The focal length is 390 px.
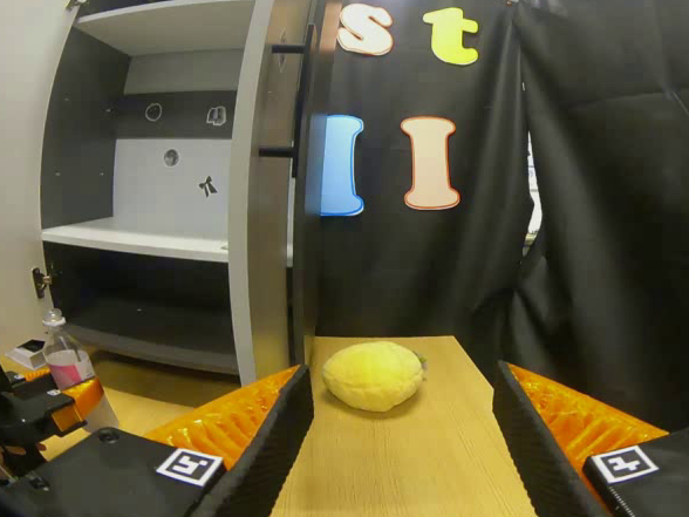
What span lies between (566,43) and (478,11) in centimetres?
41.4

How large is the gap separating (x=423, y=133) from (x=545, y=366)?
834 millimetres

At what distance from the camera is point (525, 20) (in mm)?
891

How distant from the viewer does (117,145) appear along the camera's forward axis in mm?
766

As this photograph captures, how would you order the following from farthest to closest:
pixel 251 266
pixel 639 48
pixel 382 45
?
1. pixel 382 45
2. pixel 639 48
3. pixel 251 266

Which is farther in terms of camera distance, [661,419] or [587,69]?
[587,69]

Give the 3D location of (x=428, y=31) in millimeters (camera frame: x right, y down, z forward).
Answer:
(245, -813, 948)

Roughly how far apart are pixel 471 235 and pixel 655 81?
703 mm

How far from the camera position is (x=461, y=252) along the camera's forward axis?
1.06 metres

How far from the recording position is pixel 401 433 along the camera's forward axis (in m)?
0.59

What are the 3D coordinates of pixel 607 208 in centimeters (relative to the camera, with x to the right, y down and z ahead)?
(59.2, -11.3, 68.0)

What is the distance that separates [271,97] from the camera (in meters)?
0.27

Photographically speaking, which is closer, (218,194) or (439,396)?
(439,396)

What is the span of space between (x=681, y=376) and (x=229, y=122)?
1136 mm

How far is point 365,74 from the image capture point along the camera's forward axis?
0.95 meters

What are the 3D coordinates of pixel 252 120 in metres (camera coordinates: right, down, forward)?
(-0.068, -0.107, 0.239)

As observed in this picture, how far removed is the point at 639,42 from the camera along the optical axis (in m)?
0.48

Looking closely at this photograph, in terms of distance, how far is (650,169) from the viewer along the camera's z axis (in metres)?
0.54

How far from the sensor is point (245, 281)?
0.27 m

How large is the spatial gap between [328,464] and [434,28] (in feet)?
4.32

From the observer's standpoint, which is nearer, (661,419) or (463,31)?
(661,419)

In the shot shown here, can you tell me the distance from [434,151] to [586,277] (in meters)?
0.58

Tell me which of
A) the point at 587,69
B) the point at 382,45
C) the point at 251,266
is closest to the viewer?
the point at 251,266
